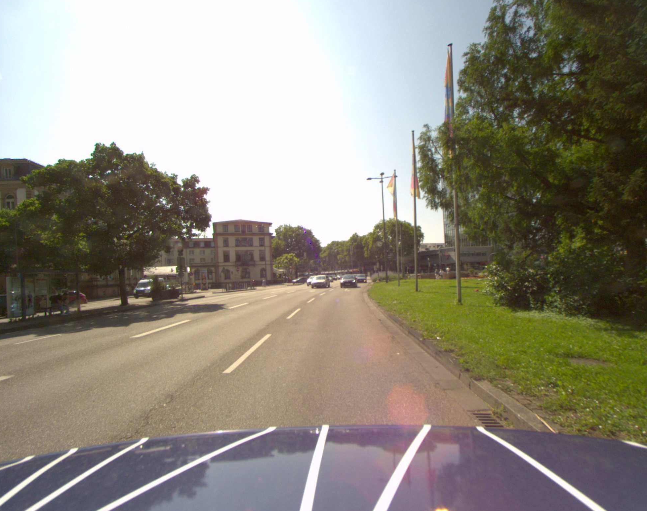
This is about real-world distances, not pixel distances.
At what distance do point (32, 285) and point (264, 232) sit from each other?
207ft

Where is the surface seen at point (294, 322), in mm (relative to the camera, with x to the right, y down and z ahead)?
(-1037, 2387, 10485)

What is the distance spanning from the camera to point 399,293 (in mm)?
19459

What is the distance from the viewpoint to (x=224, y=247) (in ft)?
245

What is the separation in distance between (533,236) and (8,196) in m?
56.0

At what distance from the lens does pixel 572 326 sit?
23.3 ft

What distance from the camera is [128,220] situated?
16.6 metres

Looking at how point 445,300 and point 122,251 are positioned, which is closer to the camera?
point 445,300

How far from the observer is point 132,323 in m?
12.4

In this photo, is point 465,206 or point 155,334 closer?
point 155,334

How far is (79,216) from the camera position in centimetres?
1775

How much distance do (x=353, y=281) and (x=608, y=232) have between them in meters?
27.2

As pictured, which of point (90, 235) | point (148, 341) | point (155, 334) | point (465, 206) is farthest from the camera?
point (90, 235)

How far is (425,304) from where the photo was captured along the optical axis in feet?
42.9

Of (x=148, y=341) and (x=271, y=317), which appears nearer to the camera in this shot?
(x=148, y=341)

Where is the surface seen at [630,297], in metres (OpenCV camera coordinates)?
(9.03, 1.26, 8.73)

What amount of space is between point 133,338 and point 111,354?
6.96ft

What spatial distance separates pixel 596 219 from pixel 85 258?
25.0m

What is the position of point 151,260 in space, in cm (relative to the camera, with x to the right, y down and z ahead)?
(-1156, 43, 2027)

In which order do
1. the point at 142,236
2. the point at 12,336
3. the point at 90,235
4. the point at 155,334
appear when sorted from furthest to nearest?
the point at 142,236
the point at 90,235
the point at 12,336
the point at 155,334

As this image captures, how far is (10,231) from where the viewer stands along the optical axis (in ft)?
98.1

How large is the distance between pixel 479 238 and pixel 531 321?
7699 millimetres

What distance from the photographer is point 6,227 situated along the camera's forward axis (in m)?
28.8
